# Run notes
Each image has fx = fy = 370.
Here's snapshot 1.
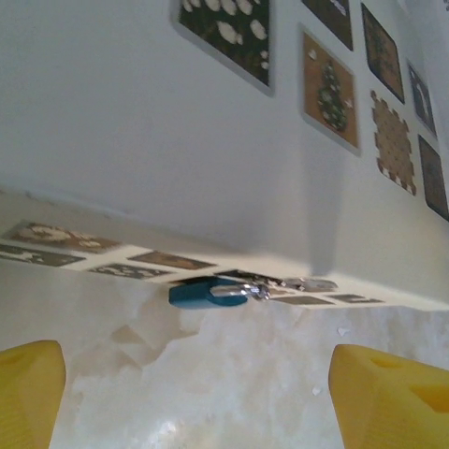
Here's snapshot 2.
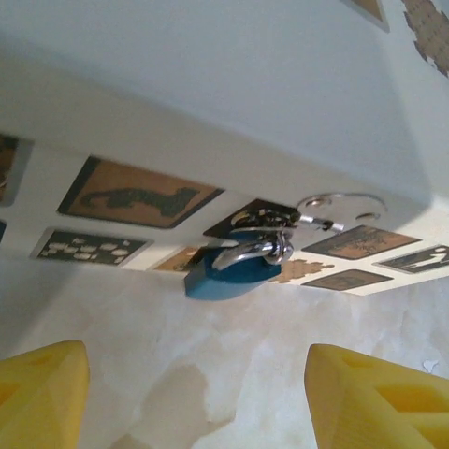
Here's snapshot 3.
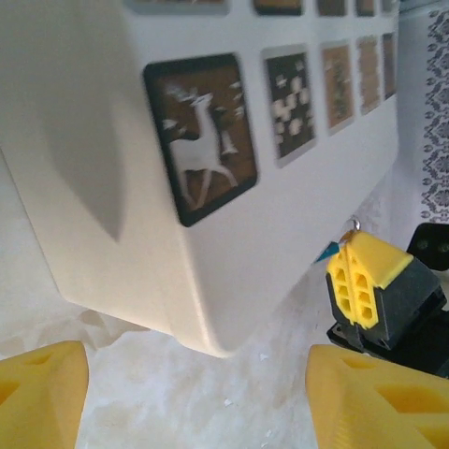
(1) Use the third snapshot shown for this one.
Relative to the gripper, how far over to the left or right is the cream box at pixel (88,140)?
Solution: Measured sideways from the fingers, the position of the cream box at pixel (88,140) is 29 millimetres to the left.
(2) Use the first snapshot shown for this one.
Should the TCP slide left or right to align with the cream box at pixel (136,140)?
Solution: Relative to my fingers, the cream box at pixel (136,140) is on my left.
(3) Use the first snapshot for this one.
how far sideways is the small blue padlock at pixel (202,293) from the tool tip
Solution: Measured left/right from the fingertips, the small blue padlock at pixel (202,293) sits 2 millimetres to the right.
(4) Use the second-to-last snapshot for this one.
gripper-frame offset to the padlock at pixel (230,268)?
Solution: Relative to the jaws and in their own frame, the padlock at pixel (230,268) is 10 millimetres to the right, 10 millimetres up and 29 millimetres forward.
